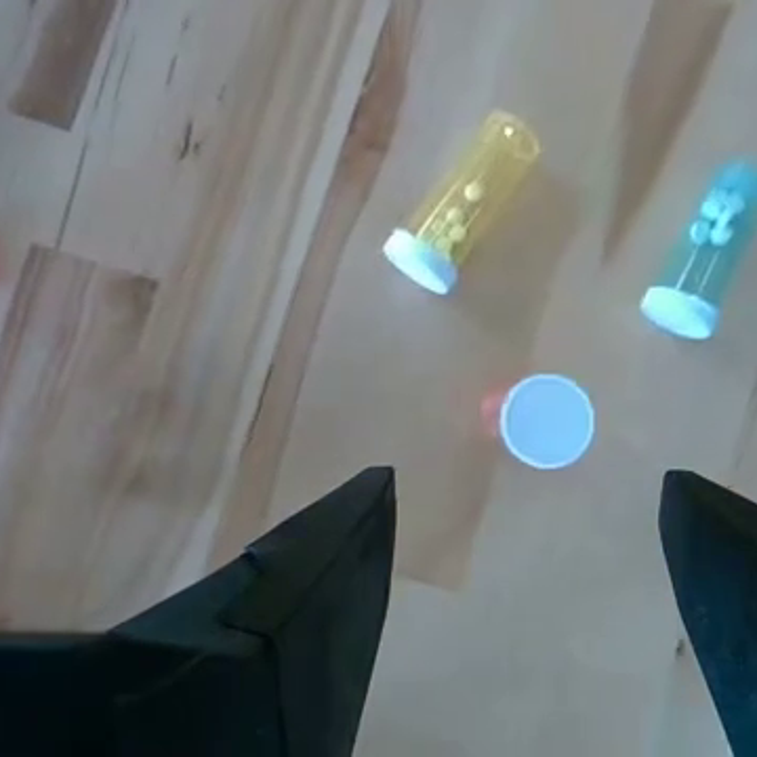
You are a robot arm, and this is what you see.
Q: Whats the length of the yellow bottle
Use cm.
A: 7.2
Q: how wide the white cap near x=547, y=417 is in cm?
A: 2.6
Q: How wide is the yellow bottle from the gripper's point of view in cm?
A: 2.4
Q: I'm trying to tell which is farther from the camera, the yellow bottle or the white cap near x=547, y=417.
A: yellow bottle
